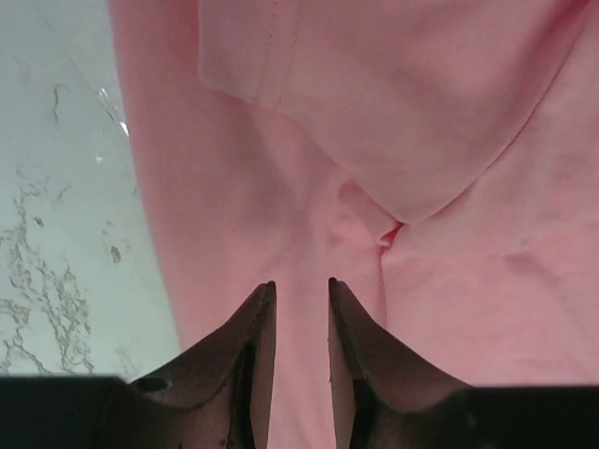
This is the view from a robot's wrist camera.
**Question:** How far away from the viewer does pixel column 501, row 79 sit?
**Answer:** 14.5 centimetres

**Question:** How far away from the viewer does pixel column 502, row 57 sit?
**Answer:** 14.2 centimetres

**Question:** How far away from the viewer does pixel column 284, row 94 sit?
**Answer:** 14.3 centimetres

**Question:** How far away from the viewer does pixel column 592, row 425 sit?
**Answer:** 3.2 centimetres

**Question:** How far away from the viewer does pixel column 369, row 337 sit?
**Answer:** 9.9 centimetres

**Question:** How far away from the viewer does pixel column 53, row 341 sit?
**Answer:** 19.6 centimetres

